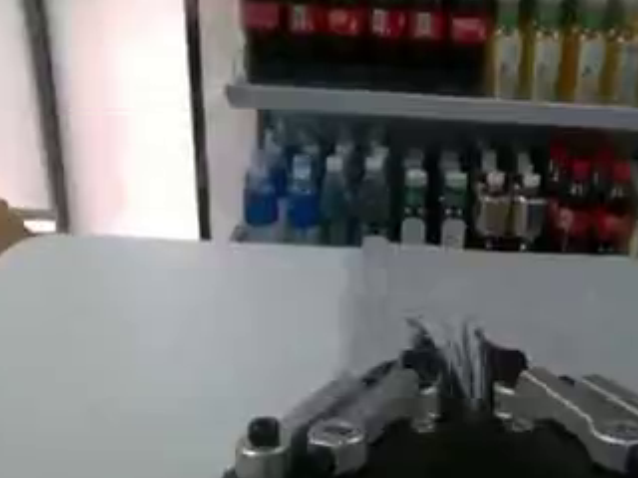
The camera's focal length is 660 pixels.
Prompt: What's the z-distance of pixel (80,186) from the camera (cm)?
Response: Roughly 207.3 centimetres.

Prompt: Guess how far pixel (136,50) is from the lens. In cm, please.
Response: About 187.9 centimetres.

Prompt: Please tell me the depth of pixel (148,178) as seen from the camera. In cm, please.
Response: That's 203.9 centimetres.

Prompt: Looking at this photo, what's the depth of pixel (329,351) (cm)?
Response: About 32.4 centimetres from the camera.

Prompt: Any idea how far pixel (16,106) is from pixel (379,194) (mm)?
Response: I'd say 1269 millimetres.

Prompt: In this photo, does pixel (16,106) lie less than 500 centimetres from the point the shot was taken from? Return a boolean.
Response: true

